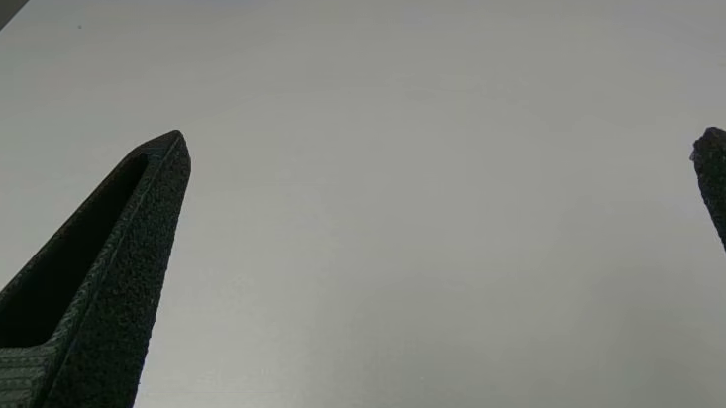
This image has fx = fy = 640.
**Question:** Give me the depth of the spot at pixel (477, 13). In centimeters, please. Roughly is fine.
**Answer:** Approximately 42cm.

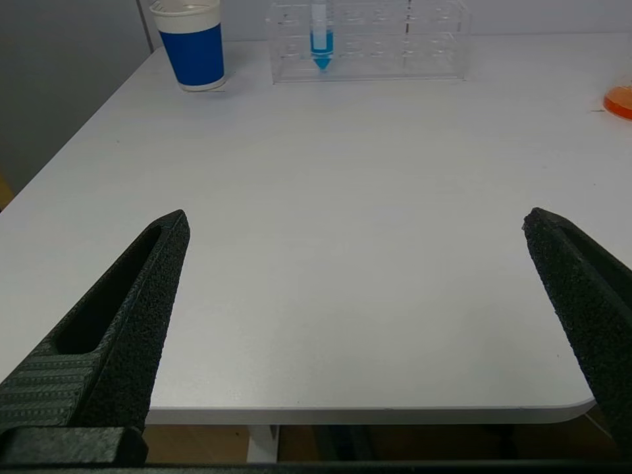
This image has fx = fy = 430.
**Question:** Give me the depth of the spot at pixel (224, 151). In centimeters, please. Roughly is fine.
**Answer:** Approximately 42cm.

